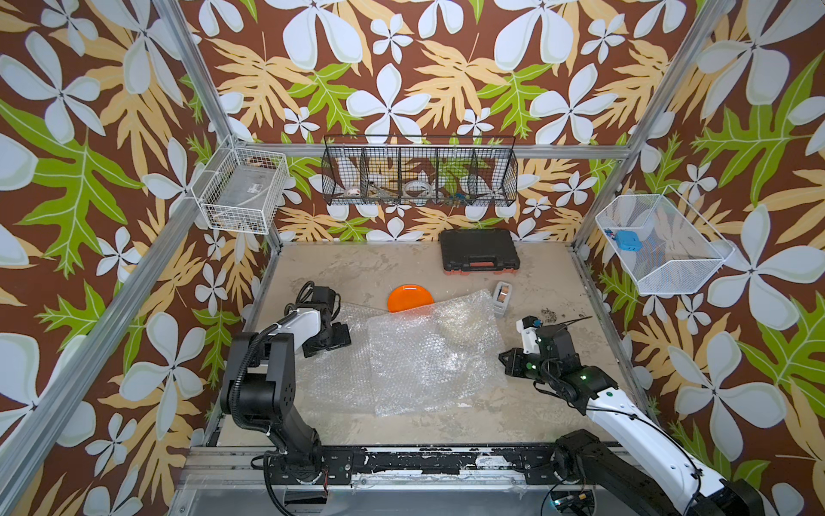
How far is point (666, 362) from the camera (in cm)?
83.5
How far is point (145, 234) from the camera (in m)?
0.645
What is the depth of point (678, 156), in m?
0.799
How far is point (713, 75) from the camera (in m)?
0.712
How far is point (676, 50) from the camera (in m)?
0.769
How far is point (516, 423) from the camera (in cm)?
82.4
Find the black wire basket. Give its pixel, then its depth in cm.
(364, 170), 98.3 cm
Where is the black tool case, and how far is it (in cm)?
(467, 251), 120.8 cm
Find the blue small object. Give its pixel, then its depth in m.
(630, 240), 0.874 m
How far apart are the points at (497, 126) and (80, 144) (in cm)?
91.0
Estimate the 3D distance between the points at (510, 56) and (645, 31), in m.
0.311
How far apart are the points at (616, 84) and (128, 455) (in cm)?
138.4
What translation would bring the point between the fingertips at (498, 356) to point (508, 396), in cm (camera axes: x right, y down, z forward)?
3.8, 11.8, 2.9
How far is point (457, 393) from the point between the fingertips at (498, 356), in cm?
14.5
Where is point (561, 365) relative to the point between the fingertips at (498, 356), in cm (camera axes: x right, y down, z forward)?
6.9, -3.5, -20.8
